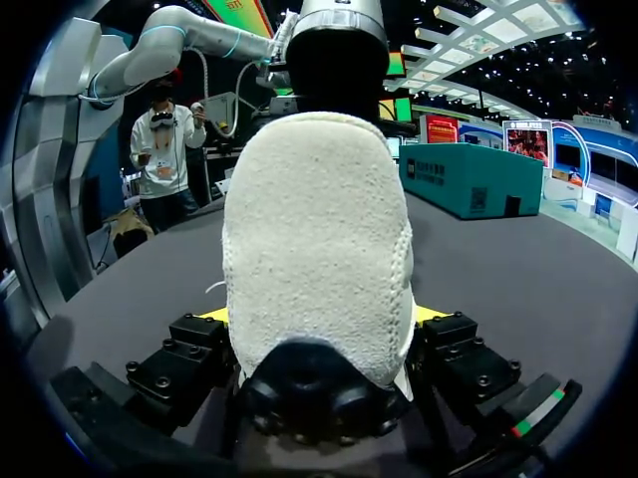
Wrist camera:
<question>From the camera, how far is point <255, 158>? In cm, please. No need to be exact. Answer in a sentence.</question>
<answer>The depth of point <255, 158> is 6 centimeters.</answer>
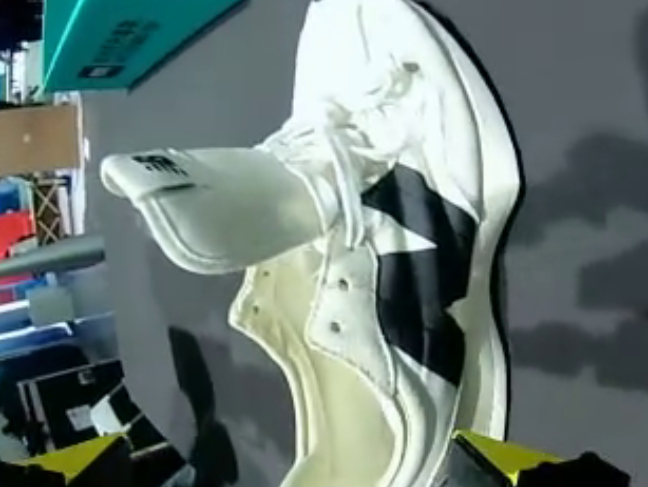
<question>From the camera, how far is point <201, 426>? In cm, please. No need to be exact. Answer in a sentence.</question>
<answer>The depth of point <201, 426> is 58 centimeters.</answer>
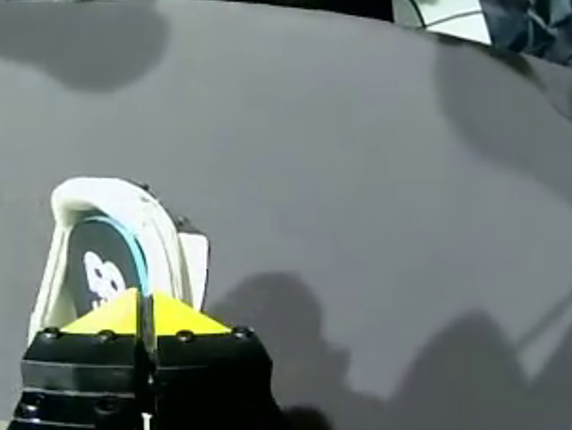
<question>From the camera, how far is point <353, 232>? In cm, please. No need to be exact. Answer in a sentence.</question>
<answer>The depth of point <353, 232> is 31 centimeters.</answer>
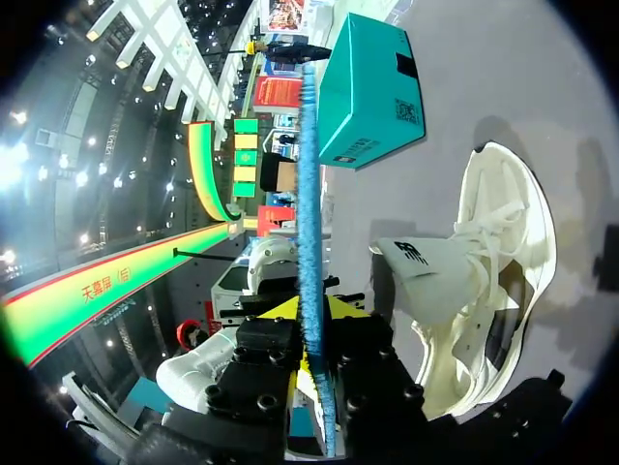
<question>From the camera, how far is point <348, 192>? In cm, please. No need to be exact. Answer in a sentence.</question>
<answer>The depth of point <348, 192> is 72 centimeters.</answer>
